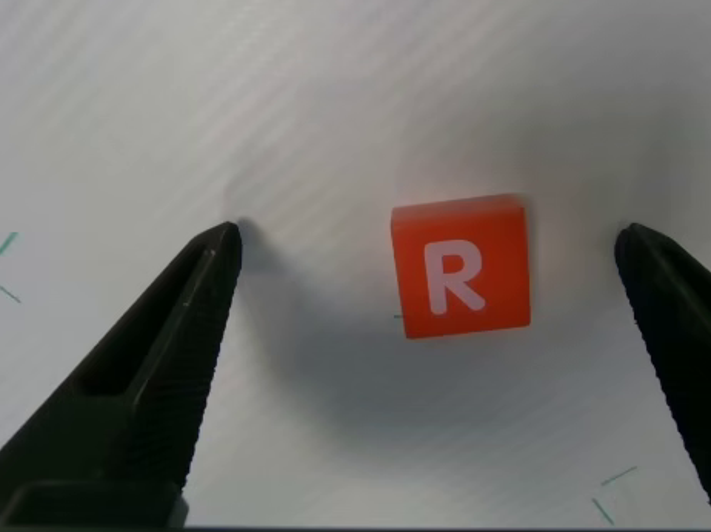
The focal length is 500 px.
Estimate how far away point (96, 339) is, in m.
0.14
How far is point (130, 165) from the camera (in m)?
0.12
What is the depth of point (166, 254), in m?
0.13
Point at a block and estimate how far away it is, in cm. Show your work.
Position in the image: (460, 237)
Edge pixels: (397, 273), (529, 258)
Span in pixels = √((529 − 397)² + (273 − 258)²) = 133 px
Real span ≈ 2.9 cm
Depth = focal length × real span ÷ span in pixels = 500 × 2.9 ÷ 133 = 10.9 cm
